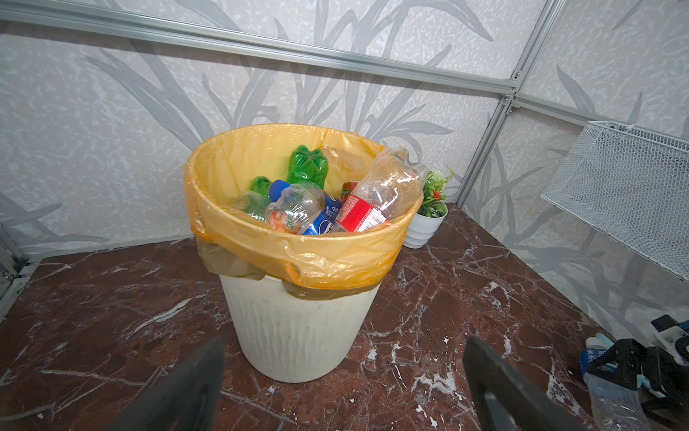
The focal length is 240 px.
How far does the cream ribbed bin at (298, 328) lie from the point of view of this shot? 27.3 centimetres.
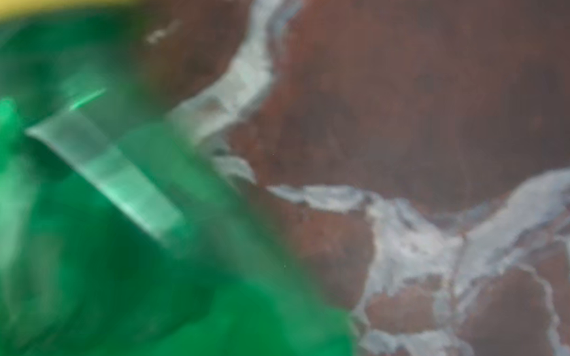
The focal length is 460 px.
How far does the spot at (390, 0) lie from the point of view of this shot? 8.6 centimetres.
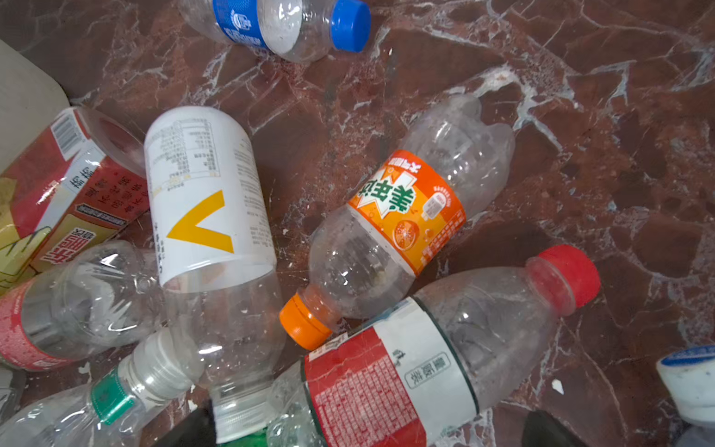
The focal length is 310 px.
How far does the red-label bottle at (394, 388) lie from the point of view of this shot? 12.9 centimetres.
